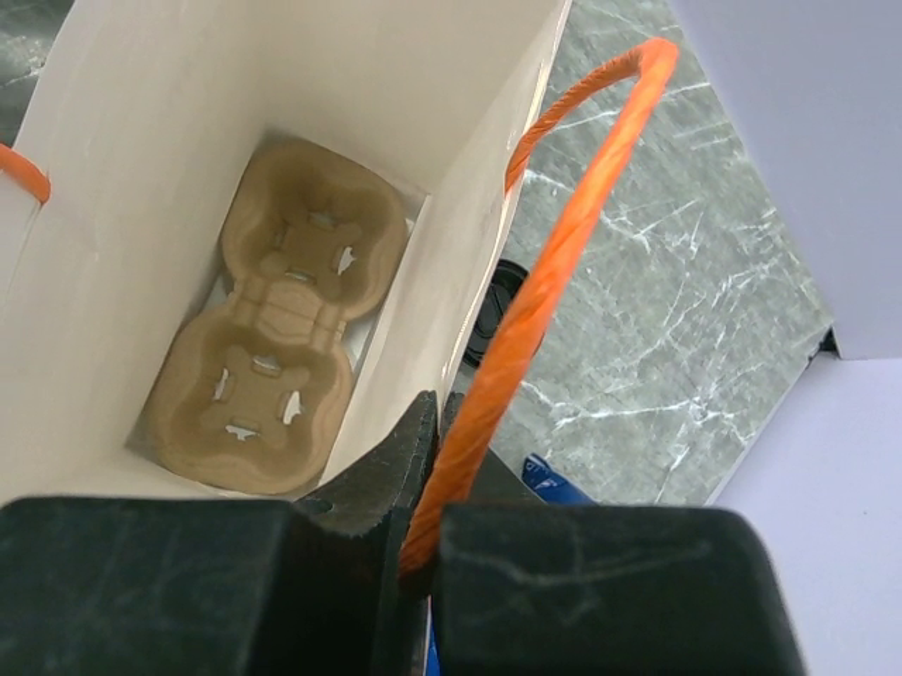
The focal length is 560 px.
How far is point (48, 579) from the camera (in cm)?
3.1
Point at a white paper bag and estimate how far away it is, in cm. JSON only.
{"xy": [161, 92], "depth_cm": 18.9}
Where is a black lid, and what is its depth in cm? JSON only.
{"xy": [509, 275], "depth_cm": 44.2}
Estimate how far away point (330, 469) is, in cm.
30.8
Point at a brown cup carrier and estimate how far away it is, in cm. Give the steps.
Pixel: (251, 393)
Edge pixels: (214, 484), (351, 161)
Apparent size = √((351 − 214)² + (484 − 161)²) = 351 px
Physical size ≈ 19.2 cm
Distance = focal length × physical size ÷ apparent size = 560 × 19.2 ÷ 351 = 30.6 cm
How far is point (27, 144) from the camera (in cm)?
14.4
